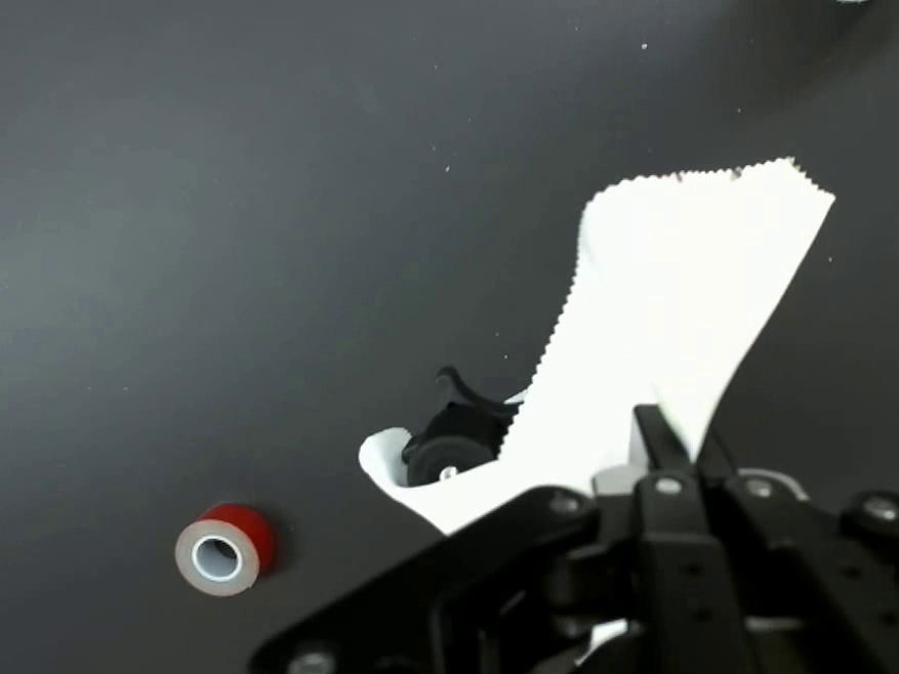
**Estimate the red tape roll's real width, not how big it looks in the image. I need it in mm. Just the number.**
58

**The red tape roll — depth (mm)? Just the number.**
479

